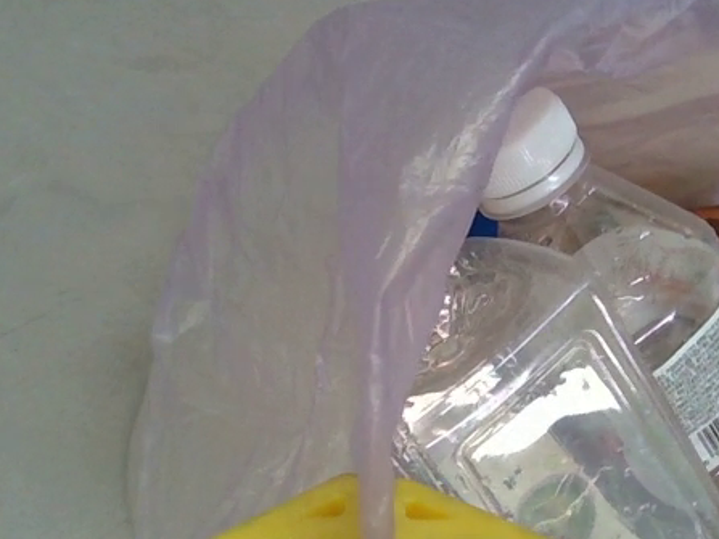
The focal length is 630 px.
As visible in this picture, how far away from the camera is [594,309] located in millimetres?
171

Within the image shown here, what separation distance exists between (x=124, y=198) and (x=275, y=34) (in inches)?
6.74

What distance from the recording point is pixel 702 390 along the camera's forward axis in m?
0.176

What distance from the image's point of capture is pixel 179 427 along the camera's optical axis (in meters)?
0.355

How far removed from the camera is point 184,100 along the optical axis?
16.33 inches

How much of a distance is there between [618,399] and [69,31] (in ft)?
1.233

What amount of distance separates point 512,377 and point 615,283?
45 mm

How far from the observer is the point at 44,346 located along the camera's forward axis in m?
0.343

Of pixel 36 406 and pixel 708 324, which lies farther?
pixel 36 406

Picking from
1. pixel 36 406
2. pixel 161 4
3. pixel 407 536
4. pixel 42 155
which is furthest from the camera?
pixel 161 4

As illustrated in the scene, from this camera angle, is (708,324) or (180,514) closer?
(708,324)

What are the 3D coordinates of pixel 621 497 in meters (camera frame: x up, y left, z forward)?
(-0.060, -0.069, 0.163)

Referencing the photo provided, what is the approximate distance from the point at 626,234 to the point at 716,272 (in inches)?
1.10

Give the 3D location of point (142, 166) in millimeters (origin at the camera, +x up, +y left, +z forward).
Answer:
(63, 134, 392)

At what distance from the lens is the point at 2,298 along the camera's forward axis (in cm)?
33.8

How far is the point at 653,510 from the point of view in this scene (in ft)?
0.544

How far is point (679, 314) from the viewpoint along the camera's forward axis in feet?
0.584

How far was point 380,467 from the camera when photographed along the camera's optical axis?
3.11 inches

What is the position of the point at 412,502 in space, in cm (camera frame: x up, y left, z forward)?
(-3.0, -0.7, 8.0)

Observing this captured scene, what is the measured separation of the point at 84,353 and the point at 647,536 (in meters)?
0.296

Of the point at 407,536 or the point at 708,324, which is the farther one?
the point at 708,324

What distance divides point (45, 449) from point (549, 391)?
280mm

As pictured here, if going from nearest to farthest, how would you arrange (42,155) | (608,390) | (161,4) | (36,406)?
(608,390) → (36,406) → (42,155) → (161,4)
